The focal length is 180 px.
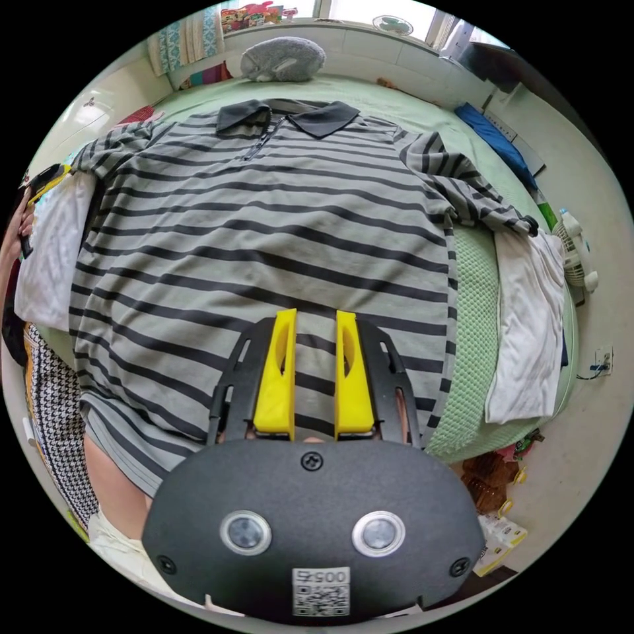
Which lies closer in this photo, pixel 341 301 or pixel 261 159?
pixel 341 301

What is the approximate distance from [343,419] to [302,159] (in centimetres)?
27.6

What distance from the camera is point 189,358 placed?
13.8cm

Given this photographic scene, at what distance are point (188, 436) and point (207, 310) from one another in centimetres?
12.9

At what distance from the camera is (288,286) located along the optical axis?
0.499 ft

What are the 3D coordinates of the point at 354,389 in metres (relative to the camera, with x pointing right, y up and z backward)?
(0.015, -0.028, -0.073)

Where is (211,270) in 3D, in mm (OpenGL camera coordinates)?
(-101, 48, -154)

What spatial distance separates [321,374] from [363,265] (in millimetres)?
100

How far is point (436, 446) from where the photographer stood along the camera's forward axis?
13.8 centimetres

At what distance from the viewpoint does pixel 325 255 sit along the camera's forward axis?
0.519ft

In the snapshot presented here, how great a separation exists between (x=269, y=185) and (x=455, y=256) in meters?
0.22

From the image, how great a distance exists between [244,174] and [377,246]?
0.19 meters

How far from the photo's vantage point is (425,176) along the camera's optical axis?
0.18 meters

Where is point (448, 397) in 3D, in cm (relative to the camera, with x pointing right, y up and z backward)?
(12.0, -7.0, -13.8)

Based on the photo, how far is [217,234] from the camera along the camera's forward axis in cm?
16.1

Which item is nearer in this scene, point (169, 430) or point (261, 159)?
point (169, 430)

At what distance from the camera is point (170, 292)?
0.15 m

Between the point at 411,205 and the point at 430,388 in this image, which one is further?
the point at 411,205

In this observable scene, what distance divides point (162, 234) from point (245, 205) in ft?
0.36

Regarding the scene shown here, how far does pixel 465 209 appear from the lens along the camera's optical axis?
0.543 feet

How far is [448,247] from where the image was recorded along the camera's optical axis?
166 mm
